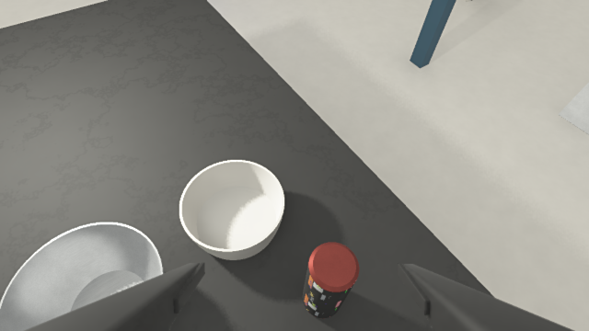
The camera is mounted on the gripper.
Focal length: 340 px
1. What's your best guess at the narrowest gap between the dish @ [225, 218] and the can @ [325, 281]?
roughly 2.8 in
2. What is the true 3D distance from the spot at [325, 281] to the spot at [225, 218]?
roughly 9.0 in
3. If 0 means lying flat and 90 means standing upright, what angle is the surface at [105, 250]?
roughly 57 deg
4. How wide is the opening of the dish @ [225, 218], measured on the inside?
roughly 5.5 in
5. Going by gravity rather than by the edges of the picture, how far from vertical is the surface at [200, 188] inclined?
roughly 9 deg
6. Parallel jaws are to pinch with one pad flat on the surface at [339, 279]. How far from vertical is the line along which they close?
roughly 0 deg
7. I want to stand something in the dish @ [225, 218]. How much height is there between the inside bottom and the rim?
roughly 2.2 in
